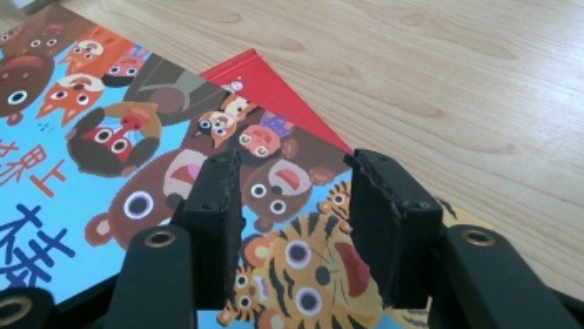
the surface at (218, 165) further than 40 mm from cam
yes
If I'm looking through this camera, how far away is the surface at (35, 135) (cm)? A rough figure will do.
16 cm
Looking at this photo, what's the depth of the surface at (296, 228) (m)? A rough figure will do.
0.13 m
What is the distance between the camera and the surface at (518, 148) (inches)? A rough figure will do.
7 in
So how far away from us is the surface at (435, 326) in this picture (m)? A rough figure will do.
0.07 m
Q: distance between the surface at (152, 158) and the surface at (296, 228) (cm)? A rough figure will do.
7 cm
